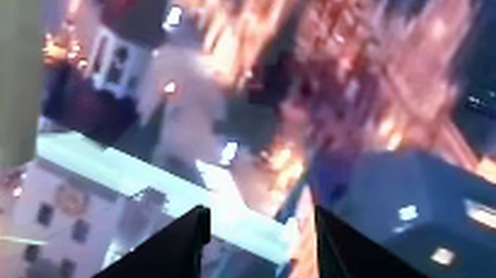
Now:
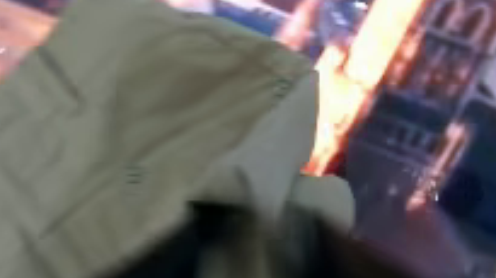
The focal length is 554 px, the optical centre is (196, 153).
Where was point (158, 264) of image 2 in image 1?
on the gripper
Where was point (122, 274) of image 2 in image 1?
on the gripper
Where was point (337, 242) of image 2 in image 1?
on the gripper
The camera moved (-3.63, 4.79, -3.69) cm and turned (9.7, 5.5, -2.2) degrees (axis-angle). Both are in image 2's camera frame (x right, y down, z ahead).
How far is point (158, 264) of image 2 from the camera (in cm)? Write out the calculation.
Match in image 1: it moves with the camera, so can't triangulate
Estimated depth ≈ 12.3 cm
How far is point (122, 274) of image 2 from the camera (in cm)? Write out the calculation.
Match in image 1: it moves with the camera, so can't triangulate
Estimated depth ≈ 11.9 cm
